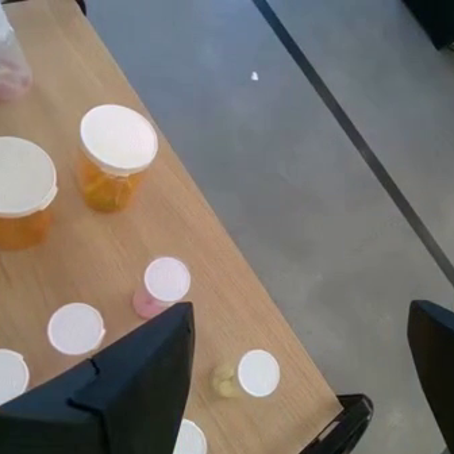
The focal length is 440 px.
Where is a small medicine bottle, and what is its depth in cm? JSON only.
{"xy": [118, 134], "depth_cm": 26.3}
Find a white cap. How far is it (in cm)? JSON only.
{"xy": [7, 173], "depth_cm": 22.8}
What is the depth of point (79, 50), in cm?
33.8
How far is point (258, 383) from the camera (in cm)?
25.1
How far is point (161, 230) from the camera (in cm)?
32.3
